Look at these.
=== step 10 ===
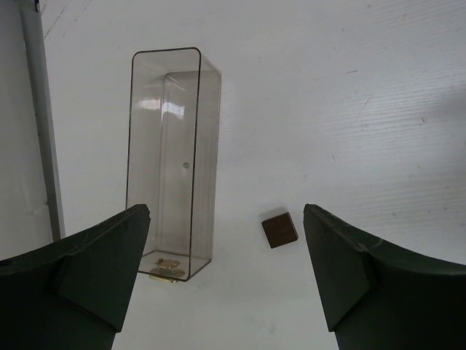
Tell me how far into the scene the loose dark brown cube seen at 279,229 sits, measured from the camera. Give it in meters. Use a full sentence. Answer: The loose dark brown cube seen at 279,229 is at a depth of 0.30 m.
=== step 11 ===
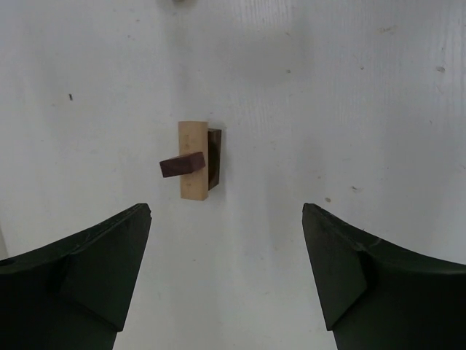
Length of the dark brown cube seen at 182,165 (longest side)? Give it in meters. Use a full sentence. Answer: End to end, the dark brown cube seen at 182,165 spans about 0.04 m.
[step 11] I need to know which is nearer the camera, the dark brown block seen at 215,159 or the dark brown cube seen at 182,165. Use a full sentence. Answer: When the dark brown block seen at 215,159 and the dark brown cube seen at 182,165 are compared by distance to the camera, the closer is the dark brown cube.
